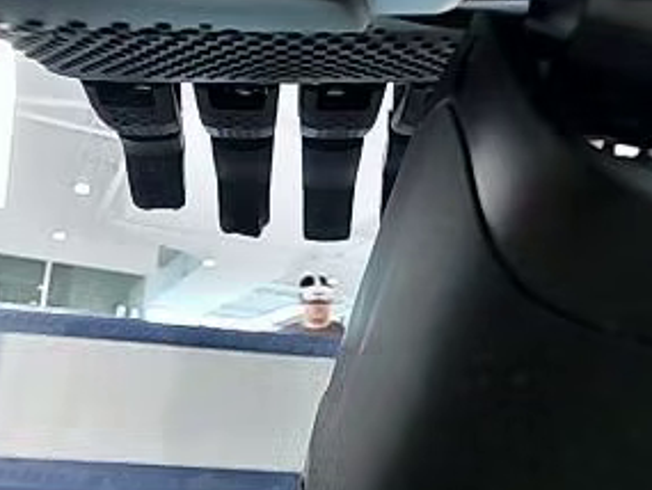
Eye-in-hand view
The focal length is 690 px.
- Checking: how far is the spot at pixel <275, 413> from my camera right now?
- It's about 146 mm away.
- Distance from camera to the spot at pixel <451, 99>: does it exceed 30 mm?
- yes
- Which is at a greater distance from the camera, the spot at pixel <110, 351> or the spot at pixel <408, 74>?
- The spot at pixel <110, 351> is further.
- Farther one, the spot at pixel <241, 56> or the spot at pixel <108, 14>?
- Looks like the spot at pixel <241, 56>.
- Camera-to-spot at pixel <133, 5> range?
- The spot at pixel <133, 5> sits about 62 mm away.
